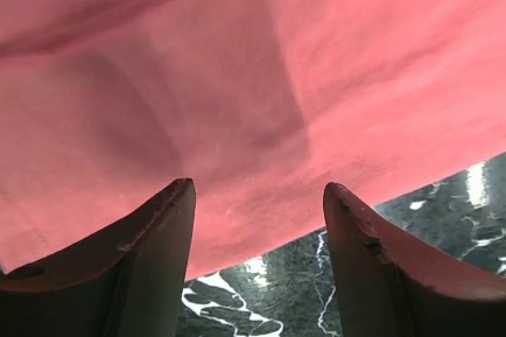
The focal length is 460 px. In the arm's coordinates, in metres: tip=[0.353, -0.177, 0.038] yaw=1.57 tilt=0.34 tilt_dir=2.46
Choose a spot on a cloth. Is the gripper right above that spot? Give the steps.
Cloth: pixel (268, 25)
Where the gripper would land: (248, 161)
Offset right in the picture ≈ 0.006 m
Offset up in the picture ≈ 0.052 m
Picture right, in the arm's axes = (cos(yaw), sin(yaw)) = (cos(1.57), sin(1.57)) = (0.001, 1.000)
Picture up, in the arm's axes = (-sin(yaw), cos(yaw)) = (-1.000, 0.001)
Move = offset right × picture right + offset up × picture up = 0.006 × (0.001, 1.000) + 0.052 × (-1.000, 0.001) = (-0.052, 0.006) m
New position = tip + move = (0.353, -0.177) + (-0.052, 0.006) = (0.301, -0.171) m
Distance to move = √((-0.052)² + 0.006²) = 0.052 m
Lined up (within 0.02 m)? 0.052 ≥ 0.02, so no
